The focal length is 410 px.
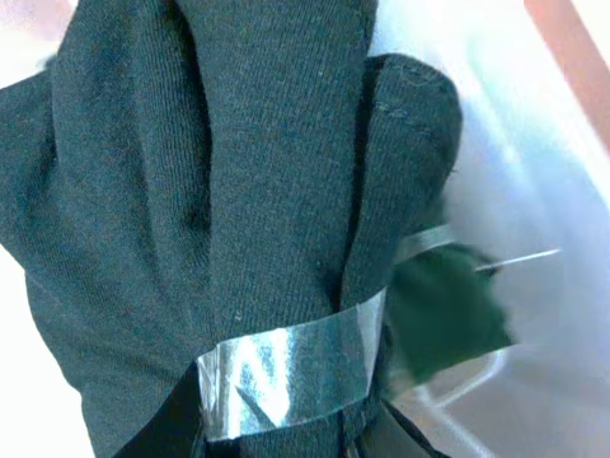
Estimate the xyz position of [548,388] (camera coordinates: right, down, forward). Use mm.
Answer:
(183, 120, 323)

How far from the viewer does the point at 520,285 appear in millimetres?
330

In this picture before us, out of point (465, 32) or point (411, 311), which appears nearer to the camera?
point (411, 311)

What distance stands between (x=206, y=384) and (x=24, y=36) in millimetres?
328

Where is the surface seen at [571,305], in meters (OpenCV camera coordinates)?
(0.208, 0.060, 0.336)

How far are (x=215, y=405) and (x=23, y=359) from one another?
0.258 m

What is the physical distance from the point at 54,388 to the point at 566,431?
368mm

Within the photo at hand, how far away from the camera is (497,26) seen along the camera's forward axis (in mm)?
356

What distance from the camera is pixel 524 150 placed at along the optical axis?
34.7 cm

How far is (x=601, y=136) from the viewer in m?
0.361

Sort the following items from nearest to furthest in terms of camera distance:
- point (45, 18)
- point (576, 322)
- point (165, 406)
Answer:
point (165, 406) < point (45, 18) < point (576, 322)

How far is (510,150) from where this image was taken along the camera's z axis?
344 mm

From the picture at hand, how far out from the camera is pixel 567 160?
35.2cm

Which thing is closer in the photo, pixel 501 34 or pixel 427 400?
pixel 427 400

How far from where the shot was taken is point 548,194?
345 millimetres

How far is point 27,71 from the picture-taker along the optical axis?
0.911 feet
